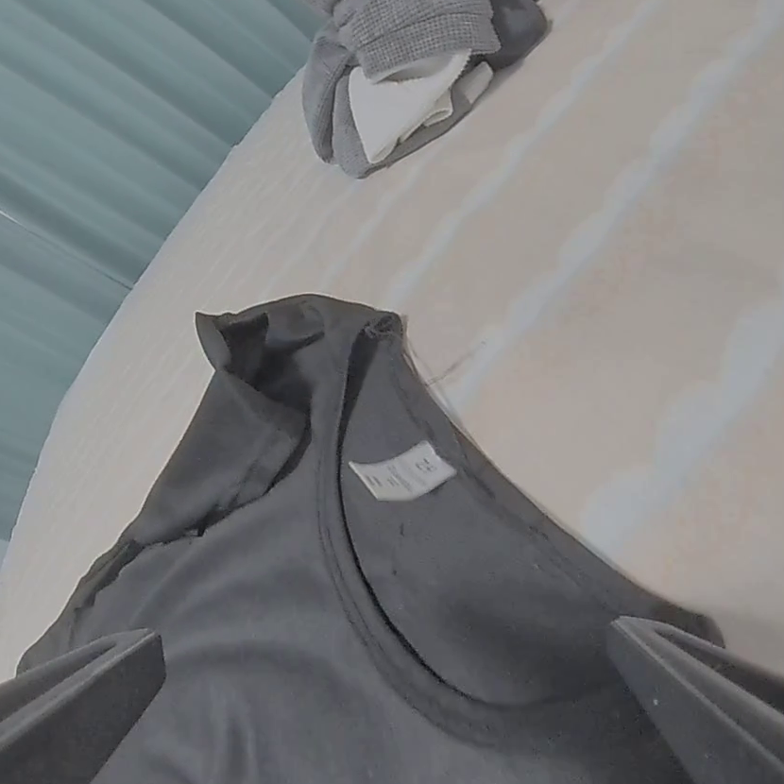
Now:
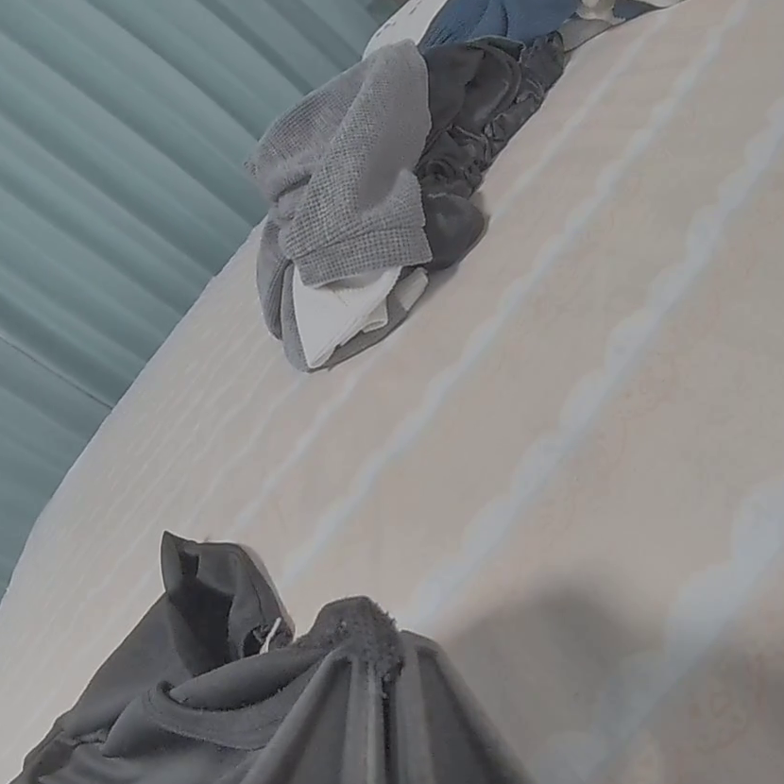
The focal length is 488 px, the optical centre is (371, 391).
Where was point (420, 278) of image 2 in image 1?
[485, 71]
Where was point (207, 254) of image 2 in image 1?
[228, 128]
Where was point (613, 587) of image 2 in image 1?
[724, 255]
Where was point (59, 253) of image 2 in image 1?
[75, 134]
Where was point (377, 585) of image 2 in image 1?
[466, 315]
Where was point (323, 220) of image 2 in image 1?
[392, 5]
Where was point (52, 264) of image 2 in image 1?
[69, 145]
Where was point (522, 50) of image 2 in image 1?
out of view
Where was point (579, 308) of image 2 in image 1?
[656, 66]
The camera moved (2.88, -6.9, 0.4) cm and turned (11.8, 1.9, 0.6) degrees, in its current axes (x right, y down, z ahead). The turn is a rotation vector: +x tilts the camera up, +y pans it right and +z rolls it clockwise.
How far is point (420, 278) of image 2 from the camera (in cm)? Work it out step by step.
In image 1: (485, 71)
Lens distortion: too large to triangulate
Depth ≈ 29.5 cm
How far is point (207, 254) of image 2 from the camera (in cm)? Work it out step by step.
In image 1: (228, 128)
Lens distortion: too large to triangulate
Depth ≈ 145.5 cm
